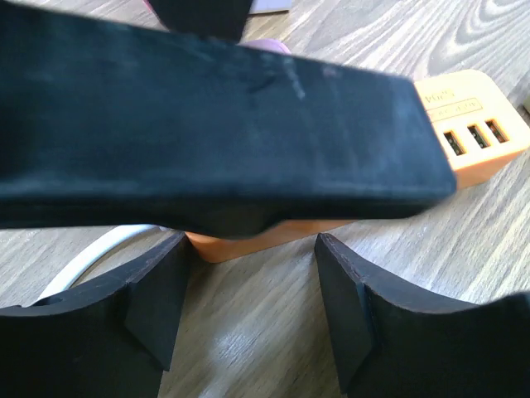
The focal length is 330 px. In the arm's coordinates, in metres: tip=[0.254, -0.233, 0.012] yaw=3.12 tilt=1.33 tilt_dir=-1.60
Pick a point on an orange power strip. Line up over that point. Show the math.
Orange power strip: pixel (483, 133)
Where the gripper would land: (255, 242)
Offset right in the picture ≈ 0.102 m
Offset up in the picture ≈ 0.039 m
Picture right, in the arm's axes = (cos(yaw), sin(yaw)) = (cos(3.12), sin(3.12)) = (-1.000, 0.022)
Picture up, in the arm's axes = (-sin(yaw), cos(yaw)) = (-0.022, -1.000)
Move = offset right · picture right + offset up · picture up = 0.102 · (-1.000, 0.022) + 0.039 · (-0.022, -1.000) = (-0.103, -0.037) m
Goal = tip + move = (0.254, -0.233) + (-0.103, -0.037) = (0.151, -0.270) m
Distance to move = √((-0.103)² + (-0.037)²) = 0.109 m
Lined up before moving (within 0.02 m)? 0.109 ≥ 0.02, so no
